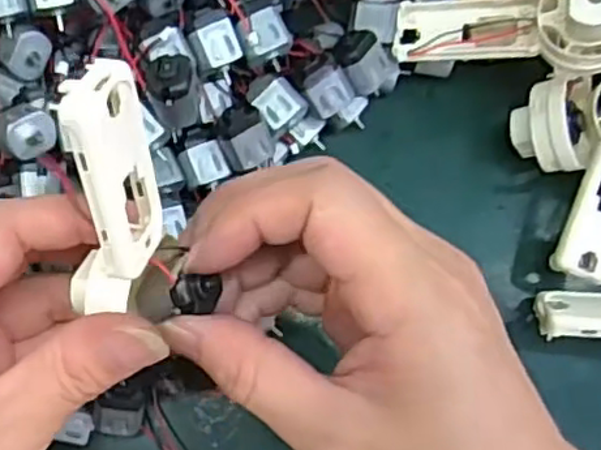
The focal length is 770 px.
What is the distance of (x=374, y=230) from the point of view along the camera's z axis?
8.08 inches

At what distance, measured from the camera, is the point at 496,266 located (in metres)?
0.364

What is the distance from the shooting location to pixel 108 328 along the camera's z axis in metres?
0.203

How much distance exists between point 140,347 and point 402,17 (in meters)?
0.211

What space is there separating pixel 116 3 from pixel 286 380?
0.158 metres

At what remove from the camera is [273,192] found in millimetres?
208

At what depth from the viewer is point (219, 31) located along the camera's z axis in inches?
11.99

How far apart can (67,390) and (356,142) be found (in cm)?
19.7

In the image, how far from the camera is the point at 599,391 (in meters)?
0.356

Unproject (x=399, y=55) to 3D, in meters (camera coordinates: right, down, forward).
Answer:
(0.040, -0.070, 0.347)

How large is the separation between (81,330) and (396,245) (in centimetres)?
8.8

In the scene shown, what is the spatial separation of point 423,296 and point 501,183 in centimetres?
17.6

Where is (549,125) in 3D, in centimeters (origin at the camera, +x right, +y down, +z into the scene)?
(9.9, -3.8, 34.0)

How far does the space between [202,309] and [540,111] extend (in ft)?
0.611

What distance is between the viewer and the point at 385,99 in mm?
362

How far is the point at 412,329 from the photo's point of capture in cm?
20.3

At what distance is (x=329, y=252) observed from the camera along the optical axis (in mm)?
205

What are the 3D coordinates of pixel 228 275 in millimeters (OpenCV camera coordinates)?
(-23, 16, 240)
